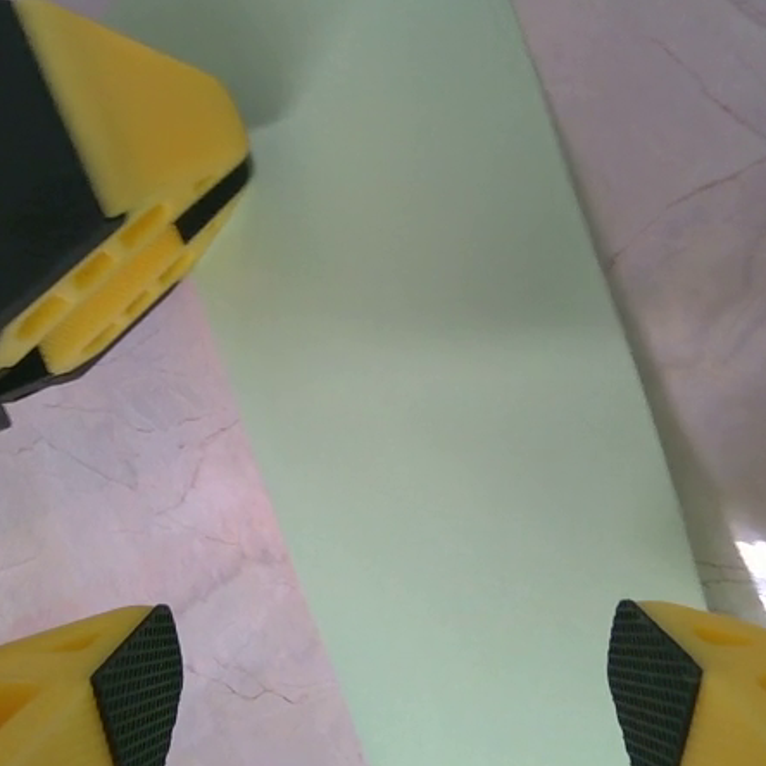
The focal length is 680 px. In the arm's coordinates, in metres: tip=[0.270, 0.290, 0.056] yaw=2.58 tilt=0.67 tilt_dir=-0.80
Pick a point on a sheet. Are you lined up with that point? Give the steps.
Sheet: pixel (425, 399)
Going straight down, the gripper lands at: (540, 509)
Offset right in the image ≈ -0.025 m
Offset up in the image ≈ 0.016 m
Image right, in the arm's axes = (cos(yaw), sin(yaw)) = (cos(2.58), sin(2.58)) = (-0.846, 0.533)
Image up, in the arm's axes = (-sin(yaw), cos(yaw)) = (-0.533, -0.846)
Move = offset right · image right + offset up · image up = -0.025 · (-0.846, 0.533) + 0.016 · (-0.533, -0.846) = (0.013, -0.027) m
New position = tip + move = (0.270, 0.290) + (0.013, -0.027) = (0.283, 0.263) m
Length of the move = √(0.013² + (-0.027)²) = 0.030 m
Lined up (within 0.02 m)? 0.030 ≥ 0.02, so no
